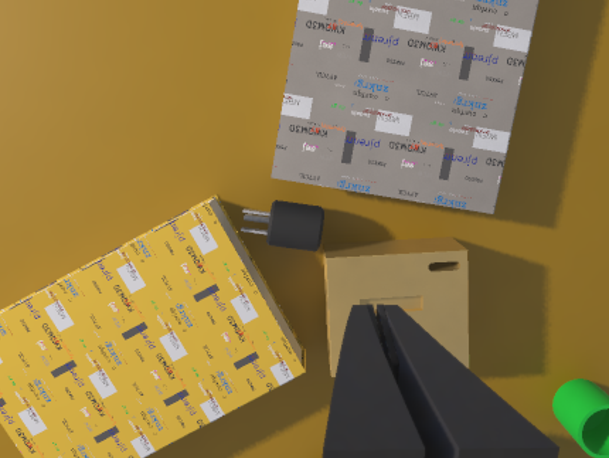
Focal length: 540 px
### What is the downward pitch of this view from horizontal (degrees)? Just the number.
78

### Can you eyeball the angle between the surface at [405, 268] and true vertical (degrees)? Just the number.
90

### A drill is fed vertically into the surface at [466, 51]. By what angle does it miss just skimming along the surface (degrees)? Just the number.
90

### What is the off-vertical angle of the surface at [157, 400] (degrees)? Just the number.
90

